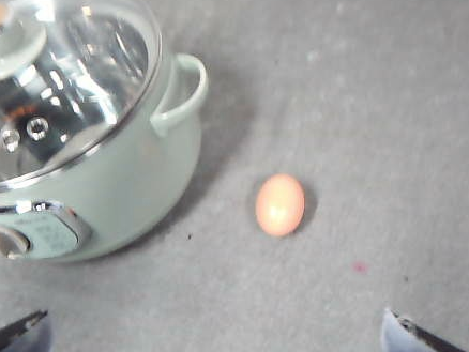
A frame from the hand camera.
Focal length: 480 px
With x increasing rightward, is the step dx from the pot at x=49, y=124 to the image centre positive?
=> yes
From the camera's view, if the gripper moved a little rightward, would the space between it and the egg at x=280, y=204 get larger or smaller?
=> smaller
